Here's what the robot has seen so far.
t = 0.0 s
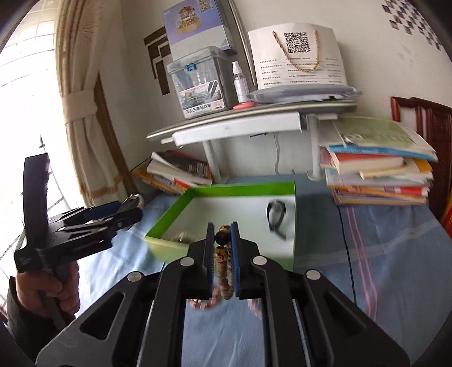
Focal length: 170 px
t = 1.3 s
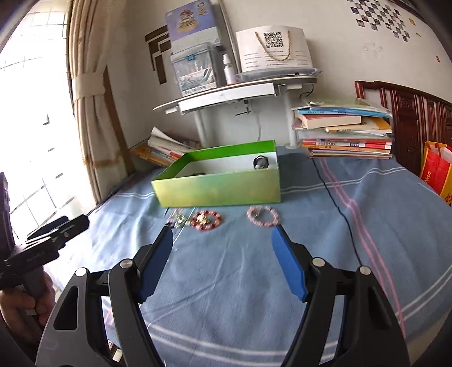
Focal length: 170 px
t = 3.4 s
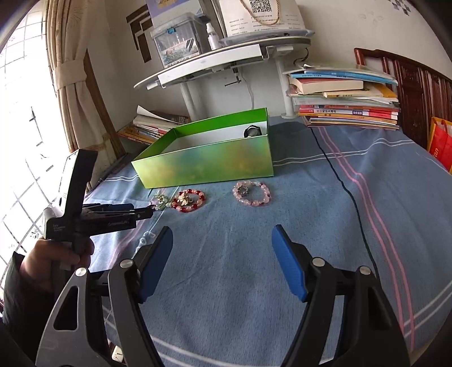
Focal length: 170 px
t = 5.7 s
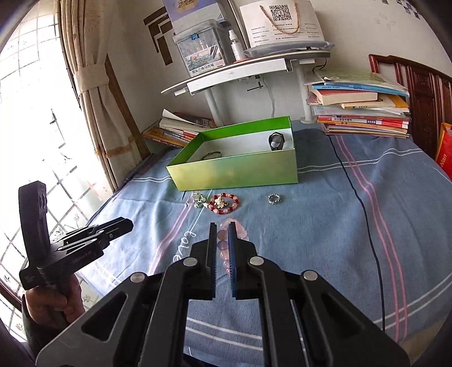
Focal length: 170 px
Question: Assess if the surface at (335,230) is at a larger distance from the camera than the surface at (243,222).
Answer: no

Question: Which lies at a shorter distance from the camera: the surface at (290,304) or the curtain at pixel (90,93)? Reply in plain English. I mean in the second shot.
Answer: The surface at (290,304), I think.

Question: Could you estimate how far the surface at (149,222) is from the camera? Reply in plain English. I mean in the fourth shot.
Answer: Roughly 35.1 centimetres from the viewpoint.

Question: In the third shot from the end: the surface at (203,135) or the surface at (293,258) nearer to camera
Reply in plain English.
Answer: The surface at (293,258) sits closer.

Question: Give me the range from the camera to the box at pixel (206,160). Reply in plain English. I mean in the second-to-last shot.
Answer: 28.5 centimetres.

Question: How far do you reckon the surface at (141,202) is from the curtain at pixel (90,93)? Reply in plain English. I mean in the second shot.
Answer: roughly 42.5 centimetres

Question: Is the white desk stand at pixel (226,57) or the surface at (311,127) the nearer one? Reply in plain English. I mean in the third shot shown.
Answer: The white desk stand at pixel (226,57) is closer.

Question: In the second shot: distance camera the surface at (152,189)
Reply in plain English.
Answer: Its depth is about 50.8 centimetres.

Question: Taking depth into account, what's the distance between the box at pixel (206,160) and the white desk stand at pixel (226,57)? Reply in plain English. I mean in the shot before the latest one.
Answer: About 22.7 centimetres.

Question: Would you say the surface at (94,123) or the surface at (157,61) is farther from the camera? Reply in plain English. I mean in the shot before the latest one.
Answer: The surface at (157,61) is further.

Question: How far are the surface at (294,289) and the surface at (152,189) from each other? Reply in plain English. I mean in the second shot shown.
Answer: I get 50.9 centimetres.

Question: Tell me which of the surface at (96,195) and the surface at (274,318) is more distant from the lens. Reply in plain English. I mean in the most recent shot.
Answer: That would be the surface at (96,195).

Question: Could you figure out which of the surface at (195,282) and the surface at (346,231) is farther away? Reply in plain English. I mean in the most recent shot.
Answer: The surface at (346,231) is deeper.

